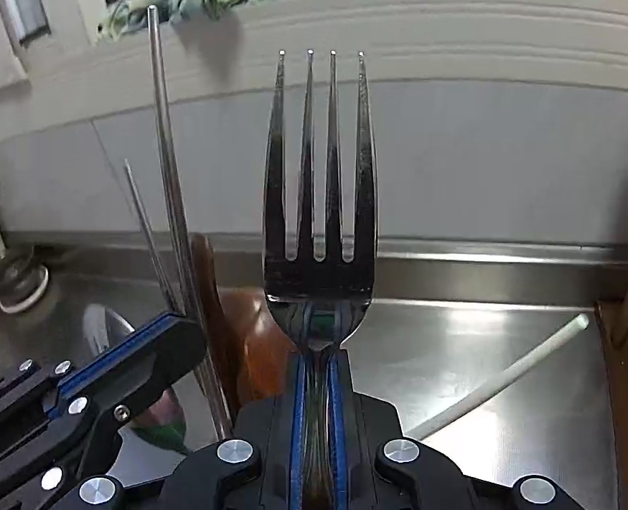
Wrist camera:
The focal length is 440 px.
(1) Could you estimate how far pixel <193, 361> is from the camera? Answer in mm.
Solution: Roughly 142 millimeters from the viewpoint.
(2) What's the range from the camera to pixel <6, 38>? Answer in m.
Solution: 0.30 meters or so.
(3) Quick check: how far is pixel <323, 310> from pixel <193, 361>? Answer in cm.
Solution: The distance is about 5 centimeters.
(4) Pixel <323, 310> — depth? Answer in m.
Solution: I'd estimate 0.11 meters.
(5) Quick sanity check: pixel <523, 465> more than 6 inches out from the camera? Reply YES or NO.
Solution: YES
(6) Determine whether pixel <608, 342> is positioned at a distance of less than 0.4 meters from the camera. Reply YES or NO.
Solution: YES
